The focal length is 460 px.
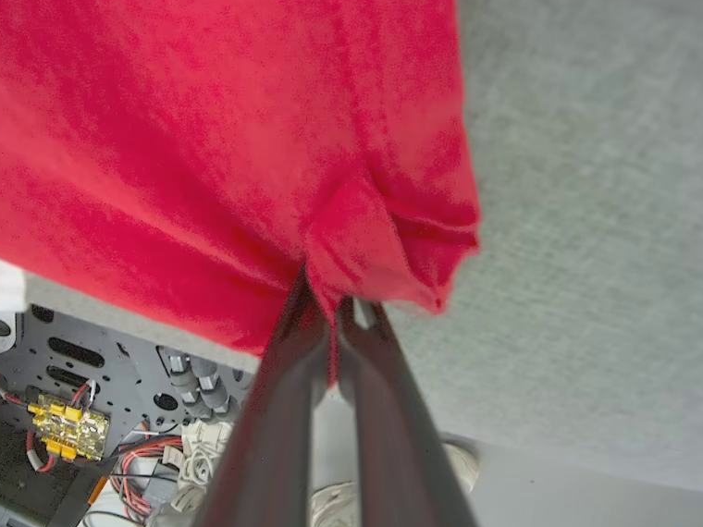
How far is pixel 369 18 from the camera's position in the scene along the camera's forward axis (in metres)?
0.07

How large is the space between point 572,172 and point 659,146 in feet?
0.05

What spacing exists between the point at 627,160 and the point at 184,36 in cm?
8.4

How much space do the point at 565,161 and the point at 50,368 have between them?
587mm

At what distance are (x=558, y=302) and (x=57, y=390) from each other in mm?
597

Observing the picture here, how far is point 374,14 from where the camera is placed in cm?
7.0

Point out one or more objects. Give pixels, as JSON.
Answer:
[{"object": "garment", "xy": [104, 101]}]

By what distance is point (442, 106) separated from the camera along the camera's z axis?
0.259ft

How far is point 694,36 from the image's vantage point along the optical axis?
0.236ft

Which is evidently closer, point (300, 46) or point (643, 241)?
point (300, 46)

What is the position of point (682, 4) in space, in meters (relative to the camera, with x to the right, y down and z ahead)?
(0.051, -0.040, 0.069)

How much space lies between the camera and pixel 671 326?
0.11m

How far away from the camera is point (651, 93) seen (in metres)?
0.08

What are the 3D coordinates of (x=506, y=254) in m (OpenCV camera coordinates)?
(0.035, -0.002, 0.104)

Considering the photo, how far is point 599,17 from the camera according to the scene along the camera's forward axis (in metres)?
0.07

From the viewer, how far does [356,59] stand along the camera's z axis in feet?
0.25

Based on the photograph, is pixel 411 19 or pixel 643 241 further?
pixel 643 241
